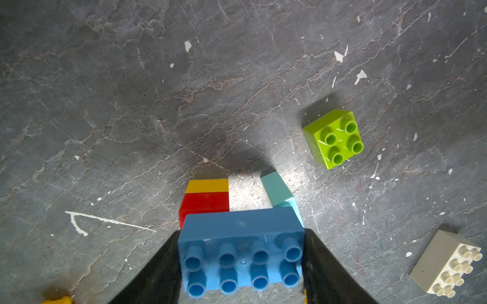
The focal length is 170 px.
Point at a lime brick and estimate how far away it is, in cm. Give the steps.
Pixel: (332, 134)
Edge pixels: (324, 115), (344, 160)
Apparent span = sqrt((344 - 324)^2 + (160 - 115)^2) = 49 px
True span ≈ 3.5 cm
Depth = focal length * true span / apparent span = 170 * 3.5 / 49 = 12.1 cm
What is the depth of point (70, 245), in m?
0.142
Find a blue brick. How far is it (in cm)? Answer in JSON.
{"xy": [234, 246], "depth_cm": 7.6}
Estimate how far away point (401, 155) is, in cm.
15.8
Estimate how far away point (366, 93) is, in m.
0.139
